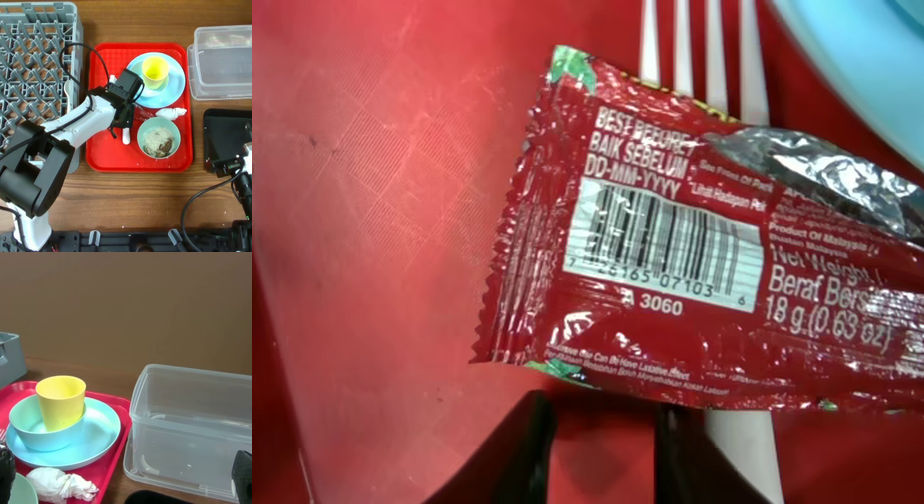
On which side, left or right, of the fingers is the red foil wrapper @ [743, 281]? right
Estimate the camera's range to the white fork @ [716, 41]. roughly 8.6 cm
For alignment with the white fork @ [716, 41], would you move the gripper left or right? right
